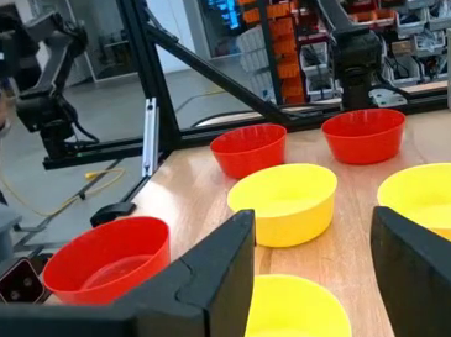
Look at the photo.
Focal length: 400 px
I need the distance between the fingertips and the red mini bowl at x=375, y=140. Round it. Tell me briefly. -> My estimate: 44 centimeters.
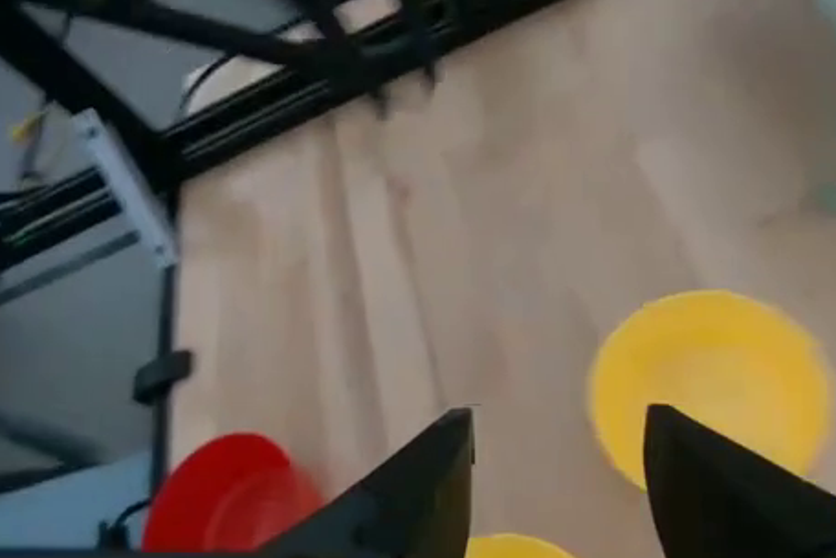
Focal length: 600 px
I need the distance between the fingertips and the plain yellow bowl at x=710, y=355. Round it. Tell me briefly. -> My estimate: 27 centimeters.
